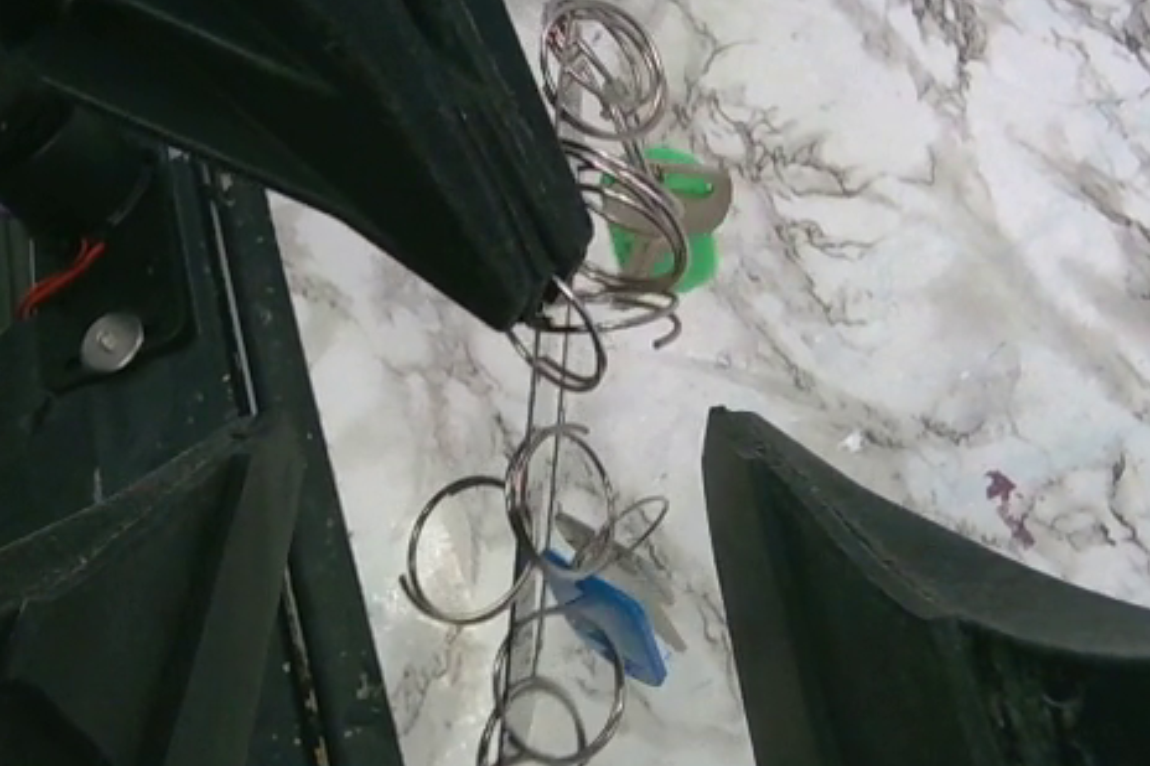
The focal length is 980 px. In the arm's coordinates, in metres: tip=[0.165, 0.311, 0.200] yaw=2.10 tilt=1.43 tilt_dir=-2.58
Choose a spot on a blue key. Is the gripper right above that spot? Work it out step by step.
Blue key: at (618, 618)
Going straight down, the gripper lands at: (654, 680)
Gap right in the image ~ -0.010 m
Gap up in the image ~ 0.021 m
Image right, in the arm's axes = (cos(yaw), sin(yaw)) = (cos(2.10), sin(2.10)) = (-0.505, 0.863)
Image up, in the arm's axes = (-sin(yaw), cos(yaw)) = (-0.863, -0.505)
Move = gap right * image right + gap up * image up = -0.010 * (-0.505, 0.863) + 0.021 * (-0.863, -0.505) = (-0.013, -0.019) m
New position = tip + move = (0.165, 0.311) + (-0.013, -0.019) = (0.152, 0.292) m
Length of the move = sqrt((-0.013)**2 + (-0.019)**2) = 0.023 m
Lined up (within 0.02 m)? 0.023 >= 0.02, so no
